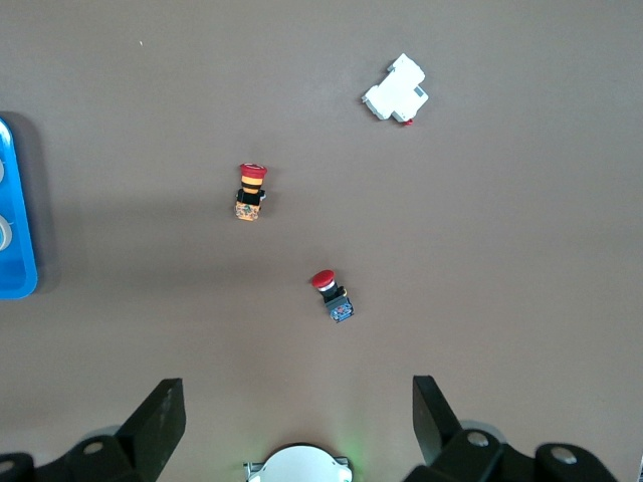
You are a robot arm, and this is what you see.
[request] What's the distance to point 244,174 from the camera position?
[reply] Roughly 54.0 centimetres.
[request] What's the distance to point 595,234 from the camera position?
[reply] Roughly 62.4 centimetres.
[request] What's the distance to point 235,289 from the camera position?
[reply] Roughly 61.1 centimetres.
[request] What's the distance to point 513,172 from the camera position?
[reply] Roughly 58.9 centimetres.
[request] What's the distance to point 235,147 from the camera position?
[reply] Roughly 55.5 centimetres.
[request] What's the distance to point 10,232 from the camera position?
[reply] Roughly 55.8 centimetres.
